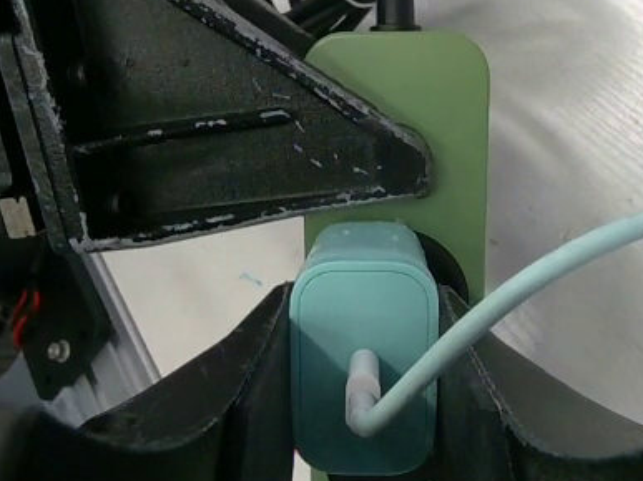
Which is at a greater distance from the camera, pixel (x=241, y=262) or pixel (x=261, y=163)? pixel (x=241, y=262)
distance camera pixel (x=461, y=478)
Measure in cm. 10.0cm
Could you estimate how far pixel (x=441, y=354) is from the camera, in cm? 10.4cm
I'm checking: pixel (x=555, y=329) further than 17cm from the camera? yes
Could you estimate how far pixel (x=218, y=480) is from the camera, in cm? 7.2cm
